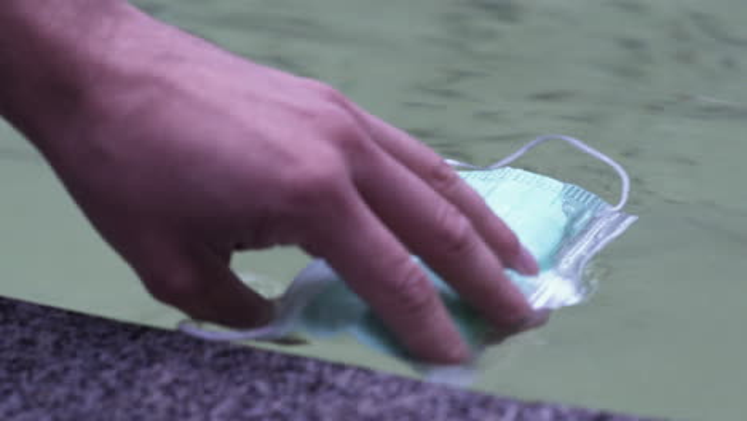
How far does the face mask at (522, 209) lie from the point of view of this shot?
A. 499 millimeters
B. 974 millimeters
A.
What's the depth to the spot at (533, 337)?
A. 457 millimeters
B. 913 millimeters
A.
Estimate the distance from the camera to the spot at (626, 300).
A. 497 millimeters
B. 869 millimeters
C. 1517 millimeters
A.
